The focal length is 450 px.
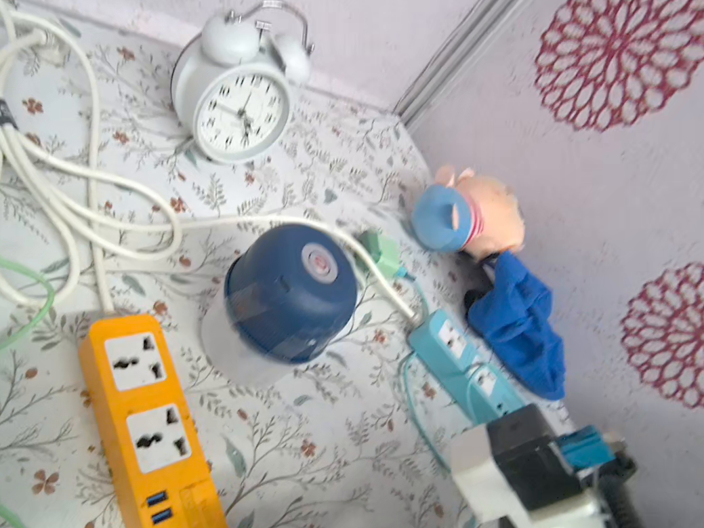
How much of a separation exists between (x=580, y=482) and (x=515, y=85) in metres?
0.714

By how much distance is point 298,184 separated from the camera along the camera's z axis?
1.760ft

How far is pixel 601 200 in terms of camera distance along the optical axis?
70.9 cm

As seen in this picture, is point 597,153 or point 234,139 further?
point 597,153

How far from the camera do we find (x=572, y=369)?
718 mm

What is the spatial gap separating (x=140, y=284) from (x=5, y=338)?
100 mm

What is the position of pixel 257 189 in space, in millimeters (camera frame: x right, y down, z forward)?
(-105, -73, 485)

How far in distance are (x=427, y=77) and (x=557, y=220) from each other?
0.315m

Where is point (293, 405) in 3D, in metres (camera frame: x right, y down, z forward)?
(-0.051, 0.110, 0.364)

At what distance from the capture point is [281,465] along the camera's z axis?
32.8 centimetres

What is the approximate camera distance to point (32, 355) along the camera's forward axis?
25.9cm

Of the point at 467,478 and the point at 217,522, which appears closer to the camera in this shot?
the point at 467,478

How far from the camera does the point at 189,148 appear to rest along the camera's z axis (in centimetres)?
45.4

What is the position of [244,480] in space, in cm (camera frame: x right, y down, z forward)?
(-7.7, 14.4, 30.4)

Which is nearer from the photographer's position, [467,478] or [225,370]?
[467,478]

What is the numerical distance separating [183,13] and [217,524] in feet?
1.777

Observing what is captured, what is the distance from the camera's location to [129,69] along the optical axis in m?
0.461

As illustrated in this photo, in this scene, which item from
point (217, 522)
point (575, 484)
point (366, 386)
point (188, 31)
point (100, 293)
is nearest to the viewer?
point (575, 484)

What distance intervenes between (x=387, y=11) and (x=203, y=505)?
2.196 ft

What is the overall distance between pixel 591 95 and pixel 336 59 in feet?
1.216

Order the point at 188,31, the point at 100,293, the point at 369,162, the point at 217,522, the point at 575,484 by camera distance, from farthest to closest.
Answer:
1. the point at 369,162
2. the point at 188,31
3. the point at 100,293
4. the point at 217,522
5. the point at 575,484

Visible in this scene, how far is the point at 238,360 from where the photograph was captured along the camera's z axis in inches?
12.49

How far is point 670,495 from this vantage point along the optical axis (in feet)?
2.081
